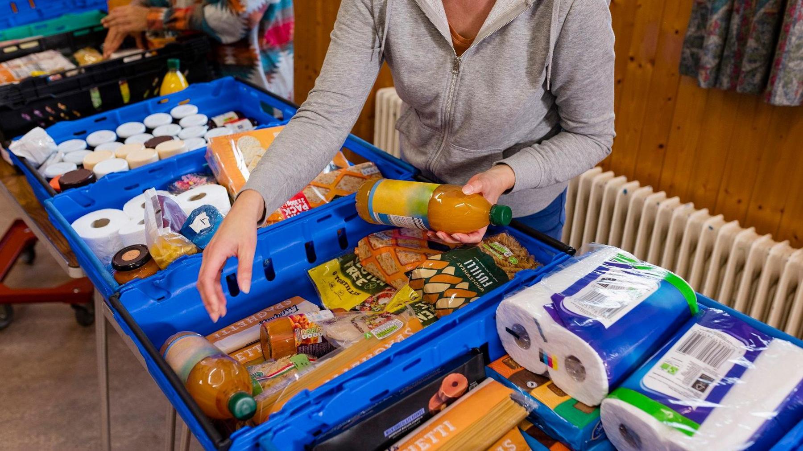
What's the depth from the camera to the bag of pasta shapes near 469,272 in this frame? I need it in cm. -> about 137.1 centimetres
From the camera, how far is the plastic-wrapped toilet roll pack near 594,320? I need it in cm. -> about 116.8 centimetres
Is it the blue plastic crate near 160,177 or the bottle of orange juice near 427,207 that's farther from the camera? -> the blue plastic crate
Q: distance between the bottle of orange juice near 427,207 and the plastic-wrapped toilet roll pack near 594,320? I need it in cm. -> about 34.0 centimetres
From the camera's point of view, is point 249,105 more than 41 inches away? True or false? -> true
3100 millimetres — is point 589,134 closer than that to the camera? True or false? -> true
